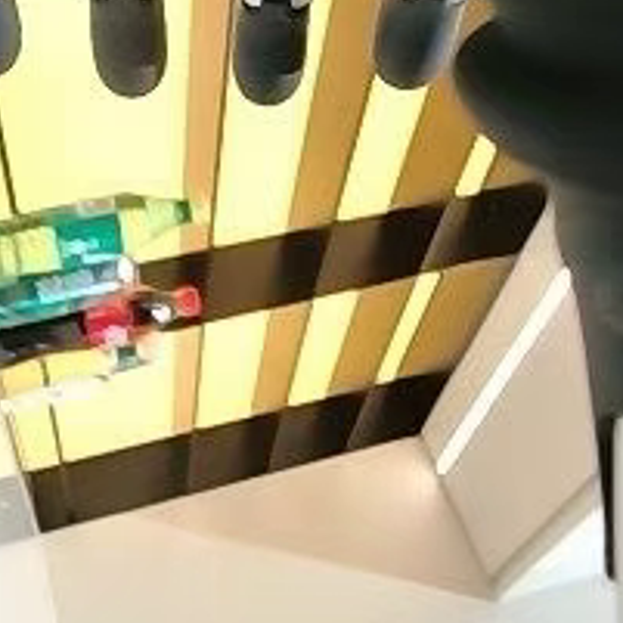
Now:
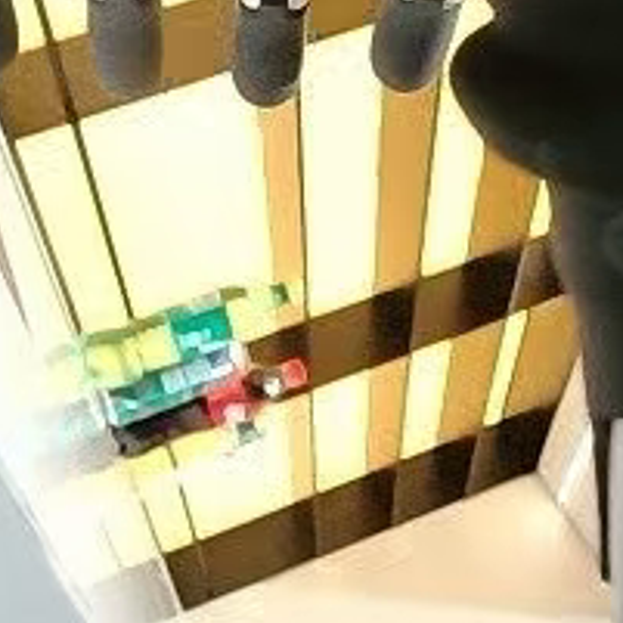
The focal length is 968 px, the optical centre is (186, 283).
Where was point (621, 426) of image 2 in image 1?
on the gripper
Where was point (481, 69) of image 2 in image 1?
on the gripper
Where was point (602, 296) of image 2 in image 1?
on the gripper
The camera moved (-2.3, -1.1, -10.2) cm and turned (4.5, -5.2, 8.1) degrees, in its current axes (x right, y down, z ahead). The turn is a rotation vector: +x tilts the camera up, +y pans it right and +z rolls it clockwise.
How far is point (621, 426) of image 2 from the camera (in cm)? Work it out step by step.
In image 1: it moves with the camera, so can't triangulate
Depth by eye: about 9.7 cm
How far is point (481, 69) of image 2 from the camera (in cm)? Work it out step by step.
In image 1: it moves with the camera, so can't triangulate
Depth by eye: about 7.8 cm
